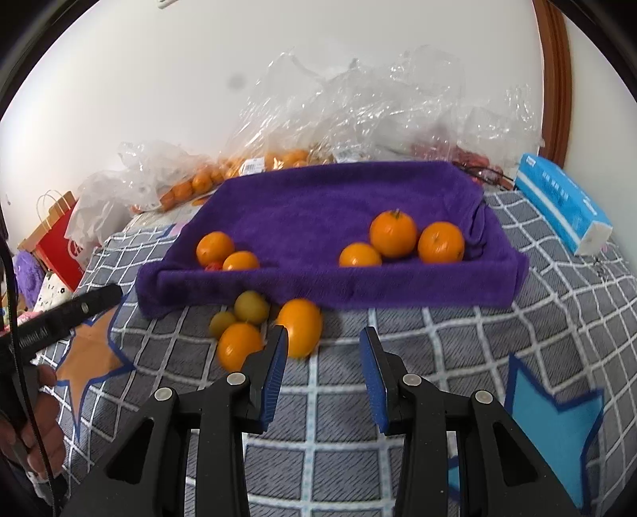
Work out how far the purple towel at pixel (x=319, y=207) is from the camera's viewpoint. around 0.295 metres
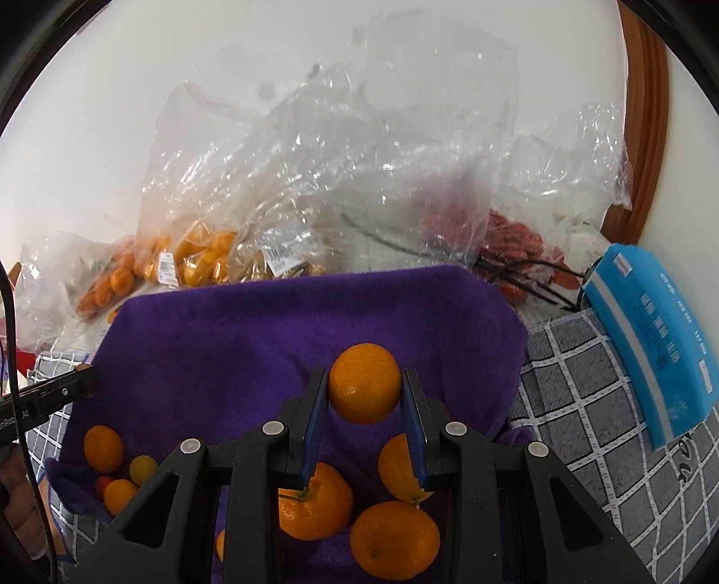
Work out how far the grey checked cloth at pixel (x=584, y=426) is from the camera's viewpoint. around 0.125 metres
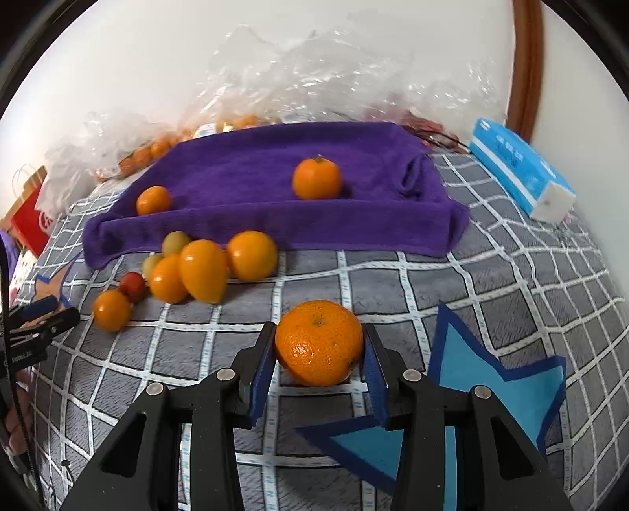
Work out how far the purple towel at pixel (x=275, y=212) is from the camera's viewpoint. around 0.158 metres
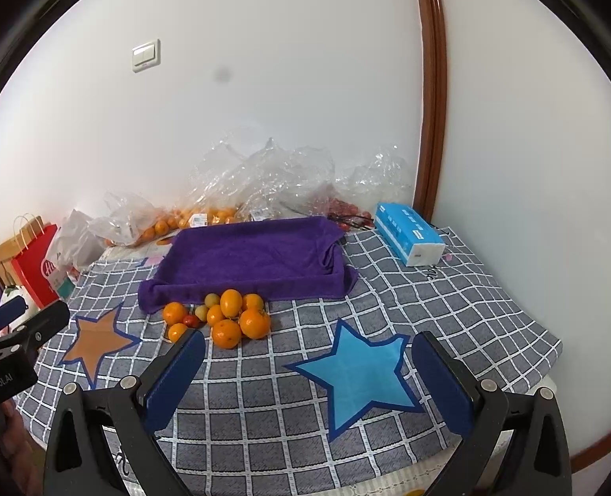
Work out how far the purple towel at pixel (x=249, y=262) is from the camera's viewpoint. around 0.458 metres
